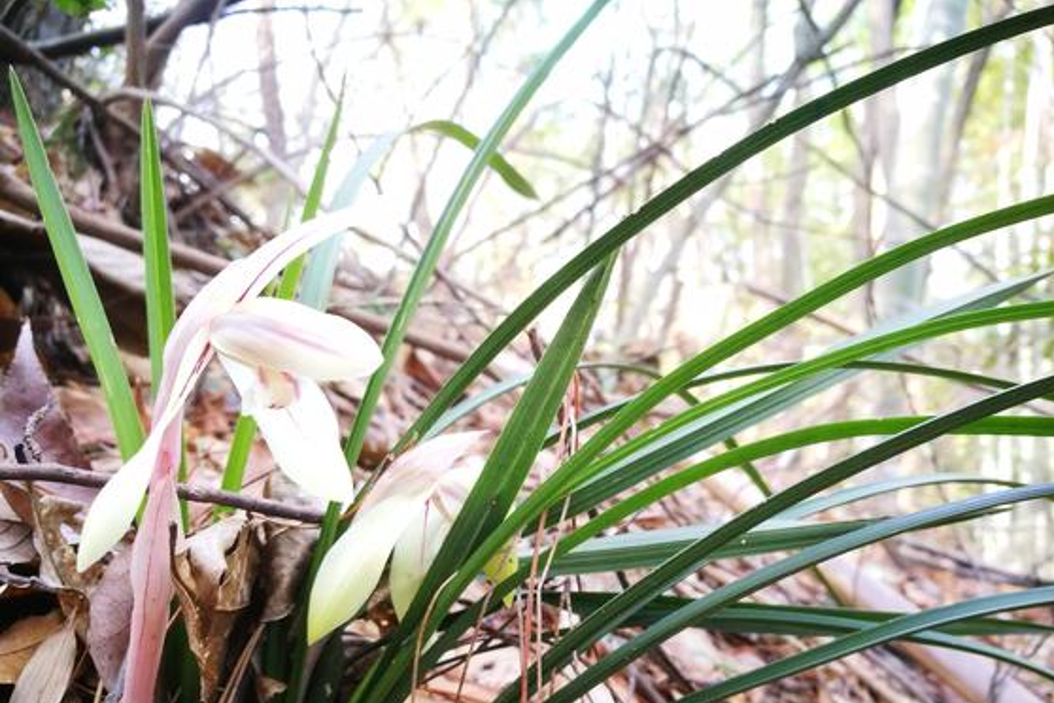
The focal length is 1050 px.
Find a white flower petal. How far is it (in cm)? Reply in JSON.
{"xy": [238, 290], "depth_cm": 17.4}
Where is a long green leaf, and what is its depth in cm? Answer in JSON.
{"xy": [512, 446], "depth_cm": 20.4}
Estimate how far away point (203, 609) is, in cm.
20.5
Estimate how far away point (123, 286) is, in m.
0.382
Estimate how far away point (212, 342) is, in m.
0.173
